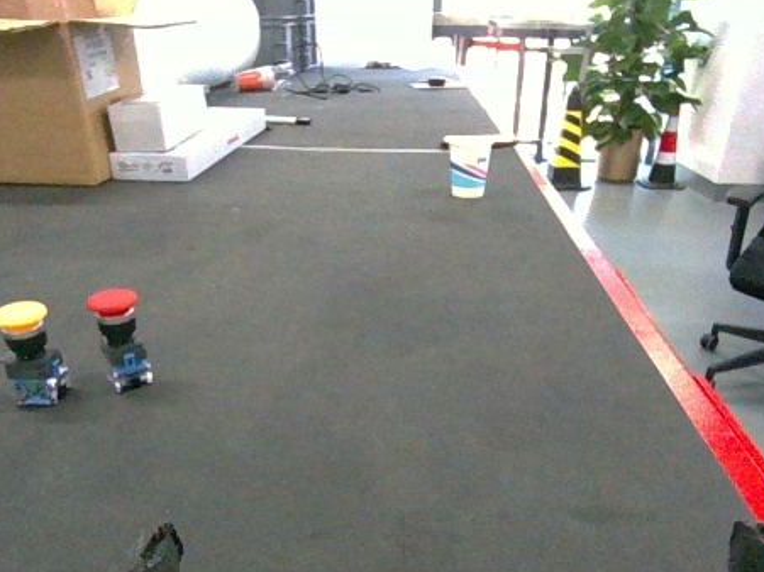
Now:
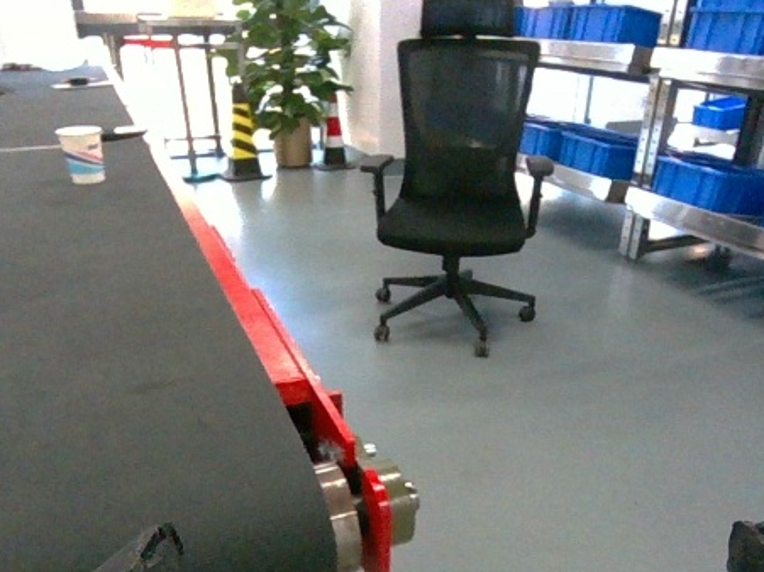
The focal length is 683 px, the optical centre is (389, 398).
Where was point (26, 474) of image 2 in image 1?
out of view
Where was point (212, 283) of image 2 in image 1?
[637, 356]
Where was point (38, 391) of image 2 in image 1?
[461, 484]
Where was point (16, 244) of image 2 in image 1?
[405, 264]
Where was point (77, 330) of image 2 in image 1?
[489, 397]
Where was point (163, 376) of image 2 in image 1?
[613, 498]
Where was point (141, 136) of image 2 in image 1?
[512, 147]
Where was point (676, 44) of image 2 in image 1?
out of view
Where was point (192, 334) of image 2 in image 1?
[633, 433]
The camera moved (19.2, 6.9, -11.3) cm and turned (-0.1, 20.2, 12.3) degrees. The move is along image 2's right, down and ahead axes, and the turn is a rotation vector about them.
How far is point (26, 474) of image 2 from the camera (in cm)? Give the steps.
Same point in image 1: out of view, so can't triangulate
Depth ~ 46.8 cm
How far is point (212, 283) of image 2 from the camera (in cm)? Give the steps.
Same point in image 1: (637, 356)
Lens distortion: small
Without the rotation = (637, 356) rotated by (0.1, -20.2, -12.3) degrees = (374, 333)
Parallax in x = 374 - 212 = 162 px
Pixels from centre = 374 - 389 = -15 px
Depth = (focal length * move right - pixels from centre * move ahead) / parallax = (683 * 19.2 - (-15) * (-11.3)) / 162 = (13113.6 - 169.5) / 162 = 12944.1 / 162 = 79.9 cm
